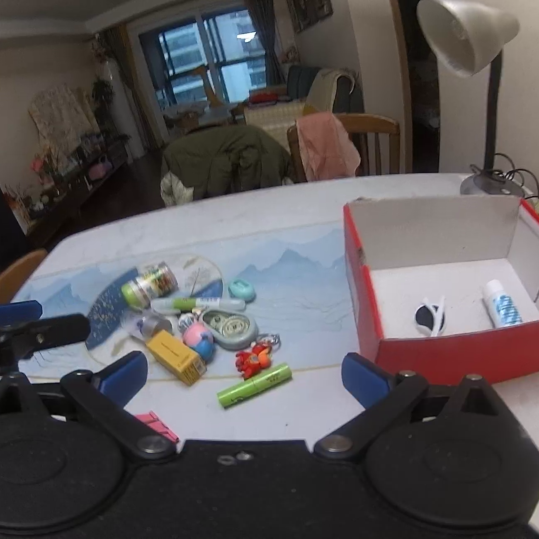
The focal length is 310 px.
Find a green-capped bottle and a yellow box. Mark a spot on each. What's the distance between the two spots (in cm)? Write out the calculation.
Green-capped bottle: pixel (150, 285), depth ≈ 44.2 cm
Yellow box: pixel (176, 357), depth ≈ 33.4 cm
Gap in the image plane ≈ 10.1 cm
Depth gap = 44.2 − 33.4 = 10.8 cm
Straight-line distance = √(gap in the image plane² + depth gap²) = √(10.1² + 10.8²) = 14.8 cm
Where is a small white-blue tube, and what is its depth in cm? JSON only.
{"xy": [502, 303], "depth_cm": 27.3}
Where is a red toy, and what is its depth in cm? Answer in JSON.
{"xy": [255, 359], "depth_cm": 33.1}
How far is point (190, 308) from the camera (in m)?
0.420
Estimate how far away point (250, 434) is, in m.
0.279
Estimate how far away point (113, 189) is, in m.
3.570
